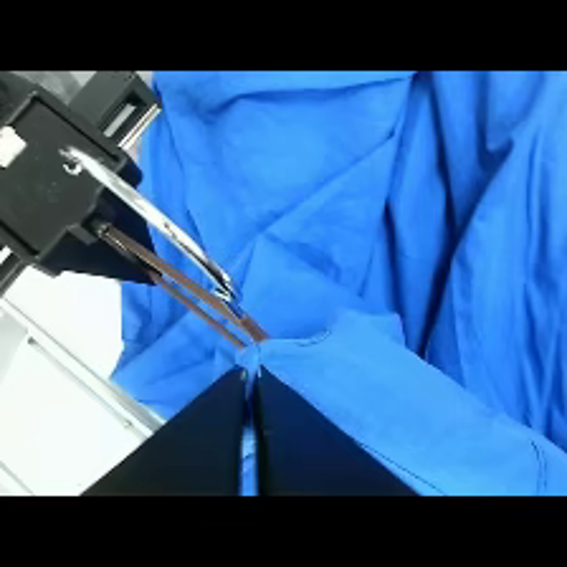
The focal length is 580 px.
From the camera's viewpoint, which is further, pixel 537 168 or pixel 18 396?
pixel 18 396

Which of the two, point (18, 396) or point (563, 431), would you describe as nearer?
point (563, 431)

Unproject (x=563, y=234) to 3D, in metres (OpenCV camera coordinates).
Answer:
(0.205, -0.052, 0.376)

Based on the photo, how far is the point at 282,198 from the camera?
0.431 m

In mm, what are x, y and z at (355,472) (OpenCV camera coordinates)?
(19, 27, 99)

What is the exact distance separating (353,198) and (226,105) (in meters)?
0.118

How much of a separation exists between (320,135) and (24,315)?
1.060ft

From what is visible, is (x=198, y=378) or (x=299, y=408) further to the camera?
(x=198, y=378)

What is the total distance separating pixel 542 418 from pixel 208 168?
11.82 inches

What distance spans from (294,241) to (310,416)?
0.311 metres

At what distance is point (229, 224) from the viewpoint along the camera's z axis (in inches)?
17.82

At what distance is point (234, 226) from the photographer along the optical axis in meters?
0.450

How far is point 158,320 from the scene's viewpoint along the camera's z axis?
49.0cm

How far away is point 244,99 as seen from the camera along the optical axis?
1.391ft

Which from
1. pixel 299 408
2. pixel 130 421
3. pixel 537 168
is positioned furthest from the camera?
pixel 130 421

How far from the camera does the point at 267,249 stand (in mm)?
421

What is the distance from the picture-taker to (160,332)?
0.487 meters

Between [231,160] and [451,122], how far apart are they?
158 mm

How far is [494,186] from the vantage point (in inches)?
15.00

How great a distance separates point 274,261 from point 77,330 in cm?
21.4

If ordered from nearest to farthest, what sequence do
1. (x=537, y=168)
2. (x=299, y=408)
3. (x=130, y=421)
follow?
(x=299, y=408) → (x=537, y=168) → (x=130, y=421)

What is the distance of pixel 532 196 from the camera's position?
0.378 m

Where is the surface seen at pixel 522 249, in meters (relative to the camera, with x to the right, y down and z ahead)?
(0.183, -0.044, 0.385)
